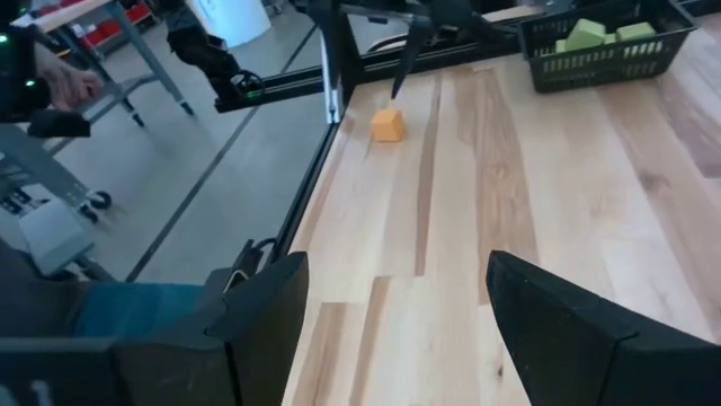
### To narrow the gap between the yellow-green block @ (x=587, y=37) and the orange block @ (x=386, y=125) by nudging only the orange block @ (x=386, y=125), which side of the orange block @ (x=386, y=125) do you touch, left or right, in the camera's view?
left

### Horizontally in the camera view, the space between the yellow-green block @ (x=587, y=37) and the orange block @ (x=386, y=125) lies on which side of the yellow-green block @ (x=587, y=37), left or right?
left

